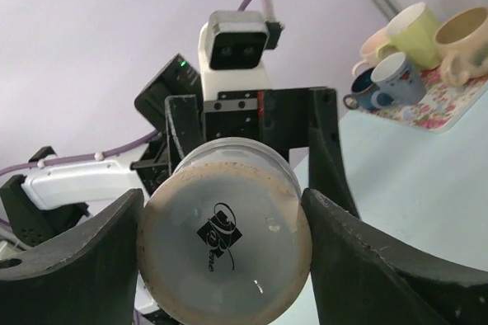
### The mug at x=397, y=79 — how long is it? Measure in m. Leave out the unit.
0.10

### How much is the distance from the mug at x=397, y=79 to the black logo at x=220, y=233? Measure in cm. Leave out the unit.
61

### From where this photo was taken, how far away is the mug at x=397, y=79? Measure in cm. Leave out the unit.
63

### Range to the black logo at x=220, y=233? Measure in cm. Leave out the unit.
13

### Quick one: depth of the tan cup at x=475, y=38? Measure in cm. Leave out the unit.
52

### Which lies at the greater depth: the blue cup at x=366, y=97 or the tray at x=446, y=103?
blue cup

